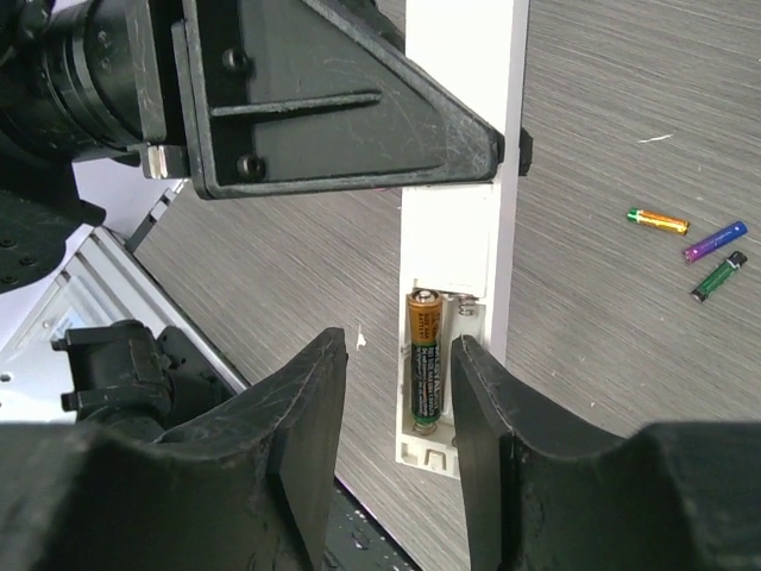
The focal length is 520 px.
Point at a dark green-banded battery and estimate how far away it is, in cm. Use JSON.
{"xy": [735, 261], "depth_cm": 35.2}
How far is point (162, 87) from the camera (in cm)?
14.7
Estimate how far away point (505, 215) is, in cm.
14.0
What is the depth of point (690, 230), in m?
0.376
